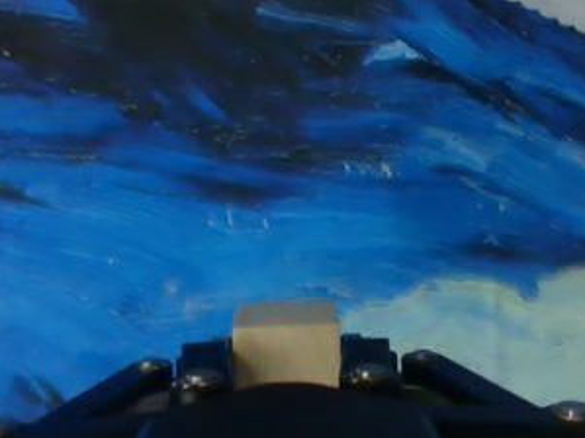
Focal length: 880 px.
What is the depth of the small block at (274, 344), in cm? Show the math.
Actual size ≈ 1.7 cm
Edges: (231, 344), (339, 344)
Size in the image = 339 − 231 = 108 px
Depth = focal length × actual size ÷ size in the image = 880 × 1.7 ÷ 108 = 13.9 cm
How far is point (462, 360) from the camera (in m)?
0.353
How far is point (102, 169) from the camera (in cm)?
33.9
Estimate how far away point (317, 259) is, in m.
0.346
